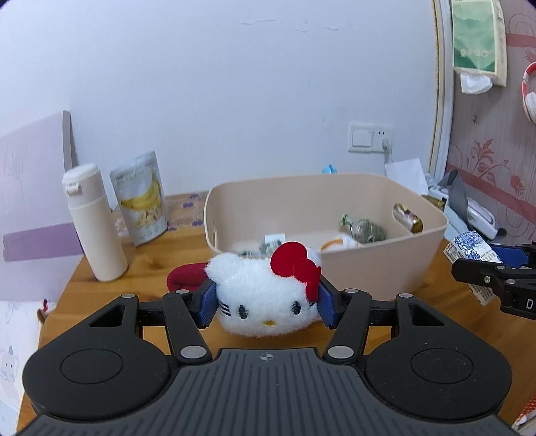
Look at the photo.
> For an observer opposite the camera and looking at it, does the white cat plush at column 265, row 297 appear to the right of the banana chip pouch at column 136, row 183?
No
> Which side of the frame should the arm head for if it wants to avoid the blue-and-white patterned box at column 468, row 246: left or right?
Left
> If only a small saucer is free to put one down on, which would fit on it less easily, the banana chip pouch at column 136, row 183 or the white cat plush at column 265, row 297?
The banana chip pouch
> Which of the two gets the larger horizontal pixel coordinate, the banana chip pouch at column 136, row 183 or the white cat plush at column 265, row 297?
The white cat plush
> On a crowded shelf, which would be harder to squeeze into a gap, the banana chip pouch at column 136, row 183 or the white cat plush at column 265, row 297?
The banana chip pouch
